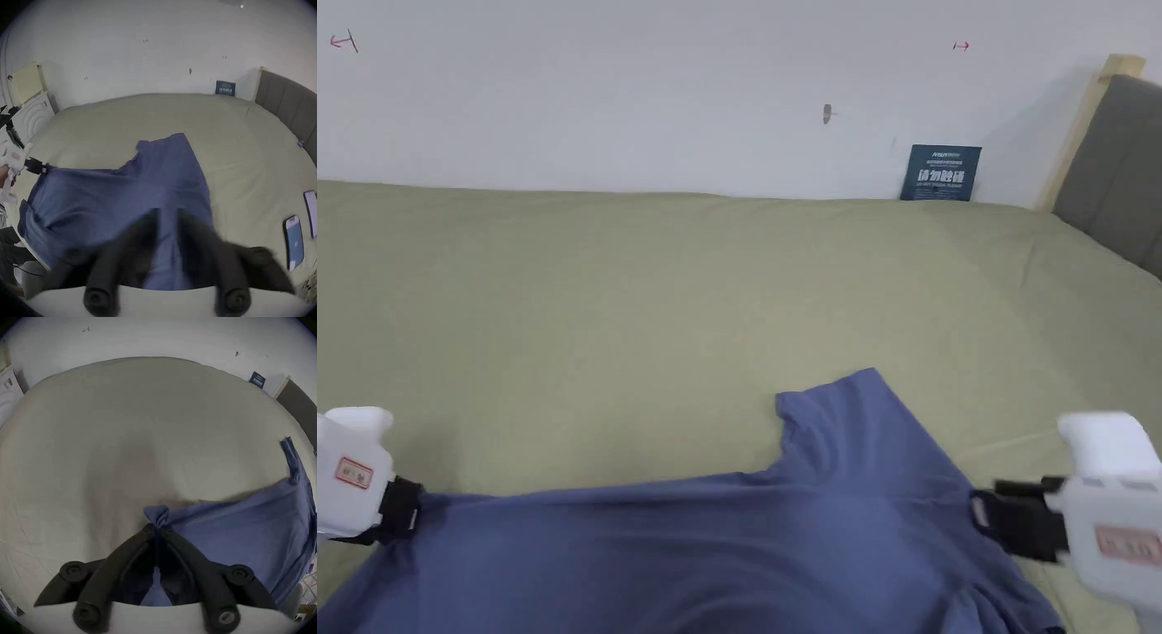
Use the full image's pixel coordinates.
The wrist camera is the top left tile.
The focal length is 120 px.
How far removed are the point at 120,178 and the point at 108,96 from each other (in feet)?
3.29

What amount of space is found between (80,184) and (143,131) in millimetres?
295

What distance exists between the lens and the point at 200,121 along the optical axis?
0.47 metres

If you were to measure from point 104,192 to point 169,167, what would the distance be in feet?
0.60

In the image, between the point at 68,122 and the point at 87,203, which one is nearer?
the point at 87,203

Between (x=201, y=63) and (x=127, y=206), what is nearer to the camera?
(x=127, y=206)

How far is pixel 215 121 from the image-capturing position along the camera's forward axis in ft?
1.50

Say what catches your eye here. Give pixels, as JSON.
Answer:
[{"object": "headboard", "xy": [314, 133]}]

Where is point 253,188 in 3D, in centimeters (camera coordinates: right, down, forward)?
(24.5, 7.8, 23.0)

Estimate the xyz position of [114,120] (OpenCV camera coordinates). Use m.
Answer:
(-0.232, -0.195, 0.567)

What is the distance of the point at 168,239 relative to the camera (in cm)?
18.7

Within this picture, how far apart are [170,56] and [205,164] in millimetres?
877

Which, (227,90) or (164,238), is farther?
(227,90)

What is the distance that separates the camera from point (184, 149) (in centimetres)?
35.0

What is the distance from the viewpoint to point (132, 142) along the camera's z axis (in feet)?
1.35

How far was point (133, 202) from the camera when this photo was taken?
24.5cm

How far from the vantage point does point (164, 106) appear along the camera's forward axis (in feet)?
2.04

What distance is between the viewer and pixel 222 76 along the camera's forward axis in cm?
69.6
